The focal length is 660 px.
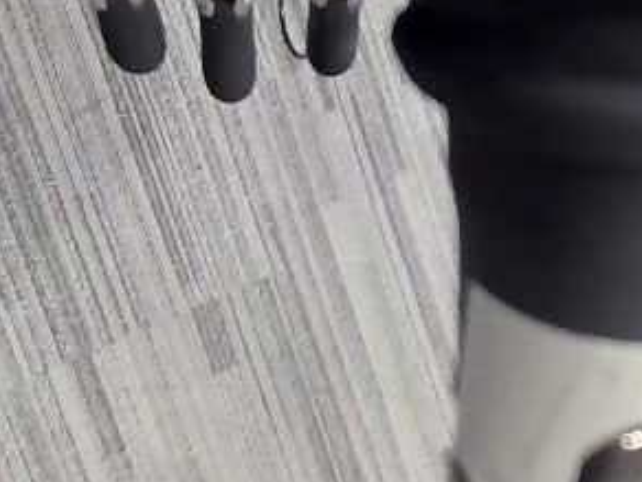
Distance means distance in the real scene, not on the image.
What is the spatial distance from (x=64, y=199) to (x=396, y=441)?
0.48 m

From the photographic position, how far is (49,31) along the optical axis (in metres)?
0.58

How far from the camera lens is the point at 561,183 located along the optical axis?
65mm

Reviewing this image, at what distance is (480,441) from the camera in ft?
0.30

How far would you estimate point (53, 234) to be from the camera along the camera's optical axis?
60.3cm

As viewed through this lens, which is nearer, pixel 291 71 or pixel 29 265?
pixel 29 265

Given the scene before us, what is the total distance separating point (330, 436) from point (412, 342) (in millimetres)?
151

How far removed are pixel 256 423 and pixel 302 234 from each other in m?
0.20

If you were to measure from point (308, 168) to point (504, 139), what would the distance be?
0.69 m

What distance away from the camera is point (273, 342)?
0.73 metres

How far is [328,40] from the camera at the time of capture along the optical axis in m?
0.16

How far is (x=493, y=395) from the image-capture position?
3.37 inches

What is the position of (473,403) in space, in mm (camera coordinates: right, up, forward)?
(20, -21, 91)

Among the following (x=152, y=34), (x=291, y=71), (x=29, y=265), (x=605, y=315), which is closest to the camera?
(x=605, y=315)

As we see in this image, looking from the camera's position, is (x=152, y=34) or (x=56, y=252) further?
(x=56, y=252)

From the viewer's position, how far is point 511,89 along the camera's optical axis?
0.200 feet

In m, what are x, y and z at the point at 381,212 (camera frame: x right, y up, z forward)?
(0.074, 0.034, 0.805)

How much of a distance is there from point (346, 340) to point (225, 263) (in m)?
0.18

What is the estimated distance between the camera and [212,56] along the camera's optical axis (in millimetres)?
169

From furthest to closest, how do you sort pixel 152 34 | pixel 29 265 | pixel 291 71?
pixel 291 71 > pixel 29 265 > pixel 152 34

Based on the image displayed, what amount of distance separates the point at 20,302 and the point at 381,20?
51.4 cm

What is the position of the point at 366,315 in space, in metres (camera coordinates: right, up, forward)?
(0.054, -0.087, 0.795)
